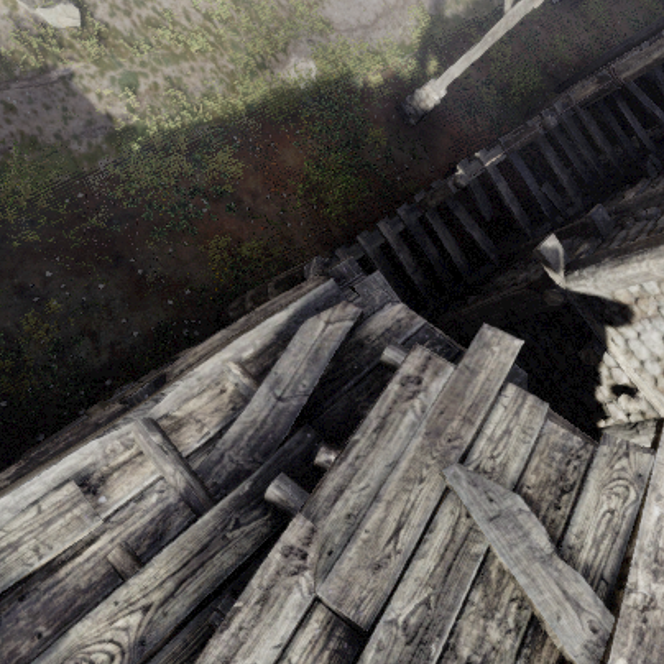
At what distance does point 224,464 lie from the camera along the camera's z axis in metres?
4.43

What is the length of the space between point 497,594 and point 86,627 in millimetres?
2626

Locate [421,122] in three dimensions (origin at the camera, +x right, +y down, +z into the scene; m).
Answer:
(2.62, -6.16, 14.57)

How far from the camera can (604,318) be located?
25.2 ft

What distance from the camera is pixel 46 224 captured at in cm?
957

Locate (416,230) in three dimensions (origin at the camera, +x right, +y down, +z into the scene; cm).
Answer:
(187, -228, 1135)

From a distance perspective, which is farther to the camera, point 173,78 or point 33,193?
point 173,78

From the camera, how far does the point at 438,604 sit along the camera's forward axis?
138 inches

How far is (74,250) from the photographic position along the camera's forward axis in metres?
9.71

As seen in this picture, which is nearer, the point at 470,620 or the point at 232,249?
the point at 470,620

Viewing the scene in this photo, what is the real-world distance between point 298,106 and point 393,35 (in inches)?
180

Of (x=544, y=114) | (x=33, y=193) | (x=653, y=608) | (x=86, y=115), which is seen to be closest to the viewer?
(x=653, y=608)

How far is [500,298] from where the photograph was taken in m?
8.74

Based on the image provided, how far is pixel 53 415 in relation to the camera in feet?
29.4

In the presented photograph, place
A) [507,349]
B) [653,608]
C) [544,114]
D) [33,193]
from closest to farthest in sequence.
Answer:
[653,608] < [507,349] < [33,193] < [544,114]

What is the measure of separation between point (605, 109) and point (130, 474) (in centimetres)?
1159

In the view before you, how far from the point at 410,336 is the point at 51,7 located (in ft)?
33.7

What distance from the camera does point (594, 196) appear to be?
36.2ft

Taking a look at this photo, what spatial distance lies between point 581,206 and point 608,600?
31.1 ft

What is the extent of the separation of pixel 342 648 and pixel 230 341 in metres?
2.69

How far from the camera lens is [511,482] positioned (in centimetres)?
395

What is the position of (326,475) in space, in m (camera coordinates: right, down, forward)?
(-0.04, 1.00, 3.99)
